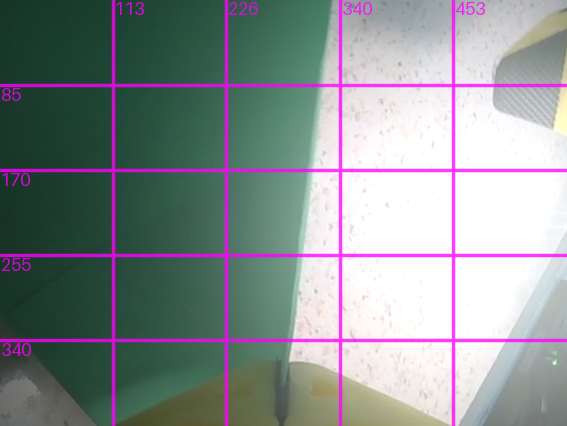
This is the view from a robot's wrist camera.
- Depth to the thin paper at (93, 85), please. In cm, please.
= 9.8
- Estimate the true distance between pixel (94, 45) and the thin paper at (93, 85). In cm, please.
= 0.8
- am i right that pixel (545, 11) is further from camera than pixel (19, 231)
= Yep
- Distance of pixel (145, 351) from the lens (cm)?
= 10.8
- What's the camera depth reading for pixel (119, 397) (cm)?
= 11.1
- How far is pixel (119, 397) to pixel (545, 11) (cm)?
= 36.7
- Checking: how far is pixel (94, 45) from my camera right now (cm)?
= 9.7
